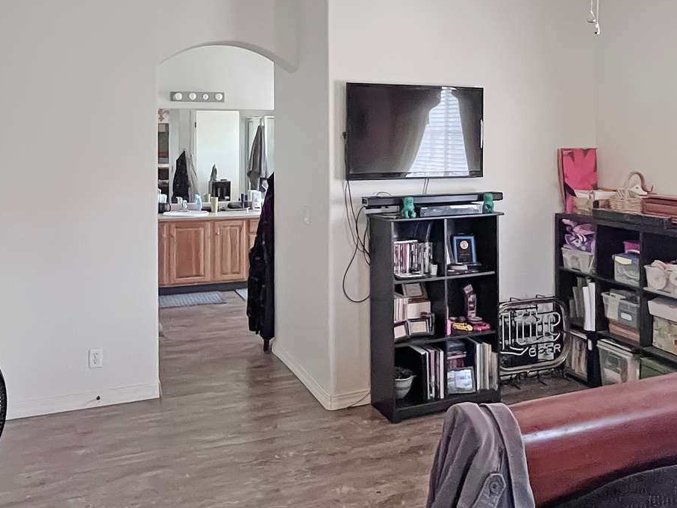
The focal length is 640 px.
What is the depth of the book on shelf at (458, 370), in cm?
386.3
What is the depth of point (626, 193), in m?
4.051
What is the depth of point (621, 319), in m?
3.969
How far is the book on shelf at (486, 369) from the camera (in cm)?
390.0
